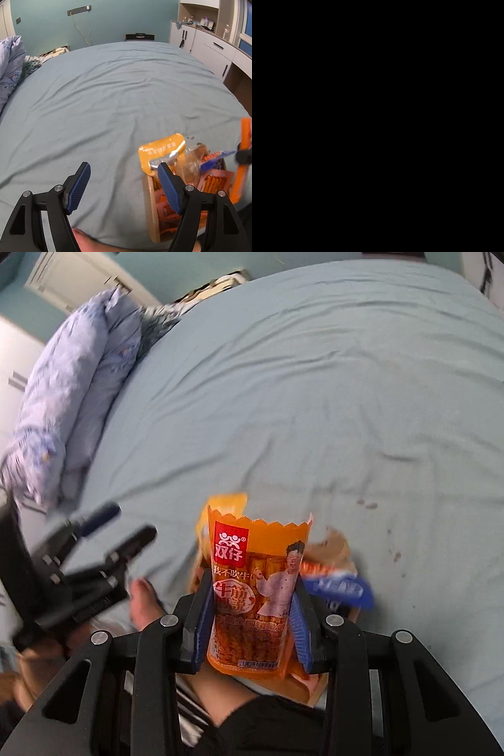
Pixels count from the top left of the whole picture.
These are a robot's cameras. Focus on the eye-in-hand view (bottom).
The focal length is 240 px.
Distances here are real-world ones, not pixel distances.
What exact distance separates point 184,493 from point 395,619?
1.174ft

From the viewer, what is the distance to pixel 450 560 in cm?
16.2

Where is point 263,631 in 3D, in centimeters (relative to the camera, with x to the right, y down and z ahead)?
(0.5, 5.9, 10.2)

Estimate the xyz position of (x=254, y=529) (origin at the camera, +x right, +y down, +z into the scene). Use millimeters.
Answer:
(1, 10, 94)

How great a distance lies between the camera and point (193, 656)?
6.5cm

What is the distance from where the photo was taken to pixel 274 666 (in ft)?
0.352

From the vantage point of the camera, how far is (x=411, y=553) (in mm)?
188

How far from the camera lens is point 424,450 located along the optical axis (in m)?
0.214

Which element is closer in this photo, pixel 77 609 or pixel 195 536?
pixel 77 609

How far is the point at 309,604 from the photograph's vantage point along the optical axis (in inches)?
3.51

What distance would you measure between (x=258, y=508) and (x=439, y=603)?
231mm

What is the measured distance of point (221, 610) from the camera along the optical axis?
0.102 metres

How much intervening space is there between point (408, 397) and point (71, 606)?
0.423 meters

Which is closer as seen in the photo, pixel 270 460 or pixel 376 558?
pixel 376 558

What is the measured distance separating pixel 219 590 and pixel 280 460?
247 mm

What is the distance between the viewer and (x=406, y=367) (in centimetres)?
26.1

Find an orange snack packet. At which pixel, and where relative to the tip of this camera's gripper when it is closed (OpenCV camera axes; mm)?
[251,586], offset (-1, -10, -30)

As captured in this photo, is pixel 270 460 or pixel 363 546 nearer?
pixel 363 546
